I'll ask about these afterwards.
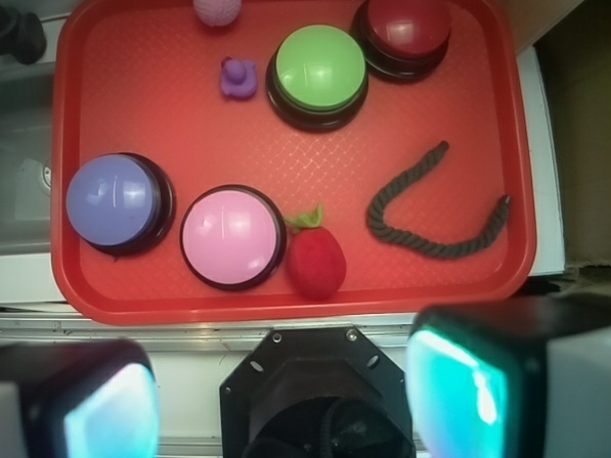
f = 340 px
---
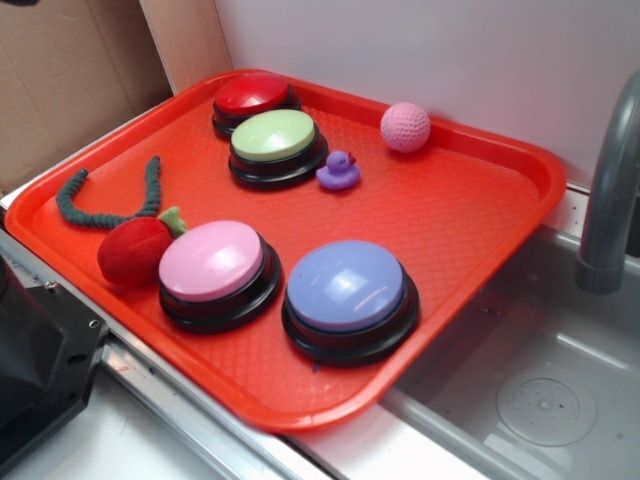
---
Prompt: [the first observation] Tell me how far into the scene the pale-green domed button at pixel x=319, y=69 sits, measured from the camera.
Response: 272 mm

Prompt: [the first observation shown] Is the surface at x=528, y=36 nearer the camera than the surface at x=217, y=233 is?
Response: no

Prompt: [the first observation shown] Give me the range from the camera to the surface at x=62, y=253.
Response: 266 mm

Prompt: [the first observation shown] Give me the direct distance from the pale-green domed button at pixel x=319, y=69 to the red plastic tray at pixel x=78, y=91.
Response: 219 mm

